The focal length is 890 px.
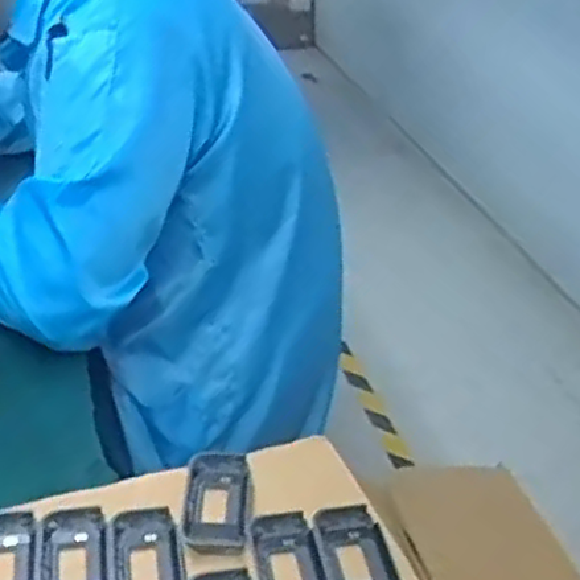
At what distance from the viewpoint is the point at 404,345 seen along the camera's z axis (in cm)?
201.4

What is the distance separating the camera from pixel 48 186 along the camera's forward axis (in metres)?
0.723

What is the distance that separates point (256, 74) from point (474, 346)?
1.258 m

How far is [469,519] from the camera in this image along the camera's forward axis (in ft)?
3.019

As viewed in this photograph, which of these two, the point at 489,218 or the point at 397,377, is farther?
the point at 489,218

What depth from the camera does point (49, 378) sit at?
2.382 feet

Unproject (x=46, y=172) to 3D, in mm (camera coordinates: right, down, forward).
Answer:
(-201, -97, 740)

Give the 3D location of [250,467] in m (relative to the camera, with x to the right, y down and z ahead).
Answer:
(-0.025, 0.111, 0.549)

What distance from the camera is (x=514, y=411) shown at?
6.385ft

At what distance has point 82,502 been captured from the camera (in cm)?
51.5

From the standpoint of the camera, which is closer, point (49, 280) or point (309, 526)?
point (309, 526)

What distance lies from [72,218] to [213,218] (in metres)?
0.190

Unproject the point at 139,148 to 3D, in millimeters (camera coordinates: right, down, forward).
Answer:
(-127, -119, 757)

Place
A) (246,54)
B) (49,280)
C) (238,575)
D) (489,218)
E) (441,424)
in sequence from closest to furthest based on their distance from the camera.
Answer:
(238,575)
(49,280)
(246,54)
(441,424)
(489,218)

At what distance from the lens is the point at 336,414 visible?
5.877 feet

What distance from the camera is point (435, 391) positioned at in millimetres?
1992

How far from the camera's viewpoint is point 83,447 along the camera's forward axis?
2.173ft

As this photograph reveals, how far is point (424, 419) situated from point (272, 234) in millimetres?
1195

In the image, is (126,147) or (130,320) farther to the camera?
(130,320)

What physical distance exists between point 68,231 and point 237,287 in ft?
0.829

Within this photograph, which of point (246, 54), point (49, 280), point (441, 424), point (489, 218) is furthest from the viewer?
point (489, 218)

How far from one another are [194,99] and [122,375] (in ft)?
1.038

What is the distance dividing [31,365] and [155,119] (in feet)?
0.762
